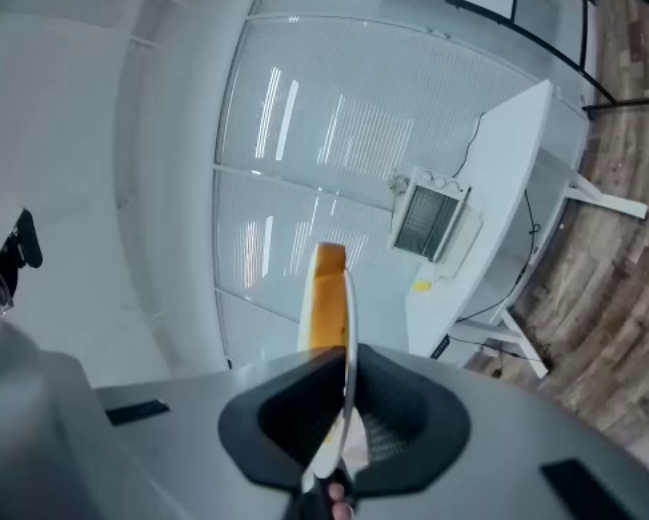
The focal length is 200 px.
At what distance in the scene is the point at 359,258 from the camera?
1.338 metres

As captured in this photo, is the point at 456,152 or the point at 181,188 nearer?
the point at 456,152

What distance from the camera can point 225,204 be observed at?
1.498 metres

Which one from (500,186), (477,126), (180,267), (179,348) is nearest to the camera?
(500,186)

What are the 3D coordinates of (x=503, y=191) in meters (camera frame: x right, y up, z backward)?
(0.572, 0.217, -0.481)

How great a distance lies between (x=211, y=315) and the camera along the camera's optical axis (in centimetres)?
214.7

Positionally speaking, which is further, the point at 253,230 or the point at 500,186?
the point at 253,230

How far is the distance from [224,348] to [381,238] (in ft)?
7.803

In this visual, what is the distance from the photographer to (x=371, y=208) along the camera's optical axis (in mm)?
1177

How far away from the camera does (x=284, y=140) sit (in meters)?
1.164

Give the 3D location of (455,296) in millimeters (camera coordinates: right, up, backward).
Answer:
(482, -144, -656)

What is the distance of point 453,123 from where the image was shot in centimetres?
82.7

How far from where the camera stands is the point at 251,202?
1415 mm

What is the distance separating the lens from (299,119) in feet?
3.547

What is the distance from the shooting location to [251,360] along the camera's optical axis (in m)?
2.299

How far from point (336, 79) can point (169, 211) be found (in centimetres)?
185.8

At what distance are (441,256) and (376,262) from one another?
478mm

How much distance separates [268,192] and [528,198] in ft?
5.578

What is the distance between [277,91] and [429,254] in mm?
1348

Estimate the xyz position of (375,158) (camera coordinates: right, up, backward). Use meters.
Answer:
(0.284, 0.589, -1.050)

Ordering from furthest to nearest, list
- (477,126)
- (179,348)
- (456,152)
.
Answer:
(179,348) → (456,152) → (477,126)

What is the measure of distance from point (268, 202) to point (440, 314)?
1248mm

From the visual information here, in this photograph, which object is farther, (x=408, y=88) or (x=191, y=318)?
(x=191, y=318)
